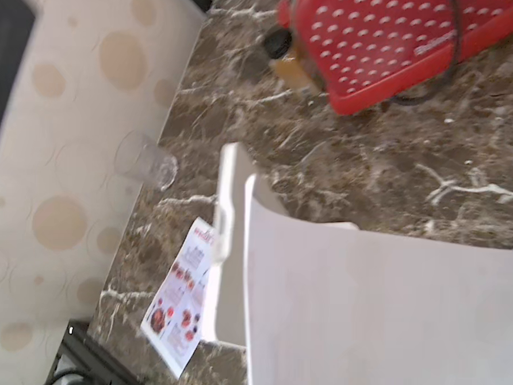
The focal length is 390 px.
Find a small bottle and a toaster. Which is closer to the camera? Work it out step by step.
Small bottle: pixel (288, 63), depth: about 52.4 cm
Toaster: pixel (365, 7), depth: about 39.1 cm
Comparison: 39.1 < 52.4
Answer: toaster
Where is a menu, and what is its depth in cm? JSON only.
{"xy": [169, 324], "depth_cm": 64.2}
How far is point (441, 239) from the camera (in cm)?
41.9
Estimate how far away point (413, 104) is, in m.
0.480
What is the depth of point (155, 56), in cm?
85.2
